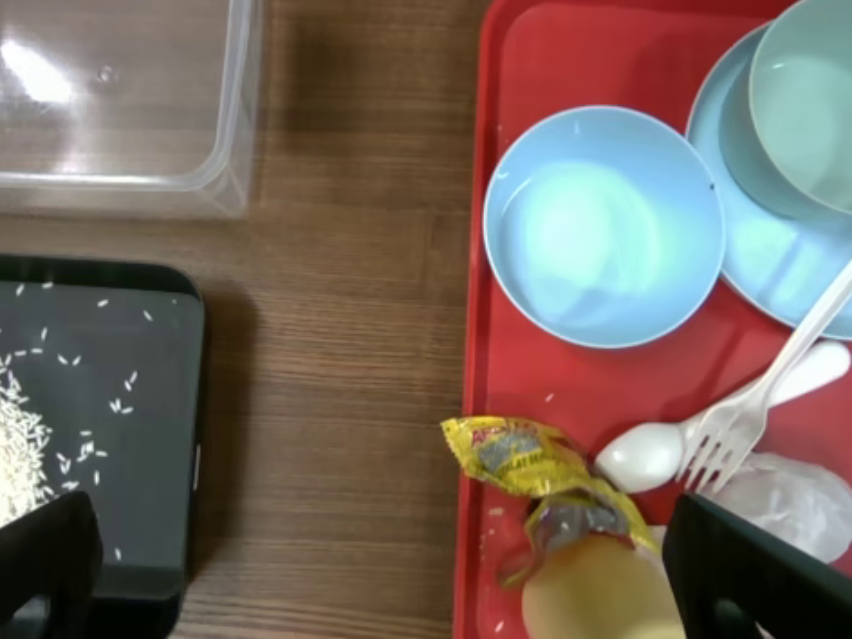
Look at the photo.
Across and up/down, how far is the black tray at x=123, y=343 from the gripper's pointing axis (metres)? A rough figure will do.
Move 0.14 m to the left and 0.08 m down.
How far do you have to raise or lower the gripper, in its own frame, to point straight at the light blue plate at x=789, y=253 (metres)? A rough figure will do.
Go 0.04 m down.
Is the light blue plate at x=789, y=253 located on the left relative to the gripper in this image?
no
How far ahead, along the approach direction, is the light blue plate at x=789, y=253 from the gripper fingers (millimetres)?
240 mm from the fingertips.
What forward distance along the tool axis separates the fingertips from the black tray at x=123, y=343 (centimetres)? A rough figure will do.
Looks like 21 cm.
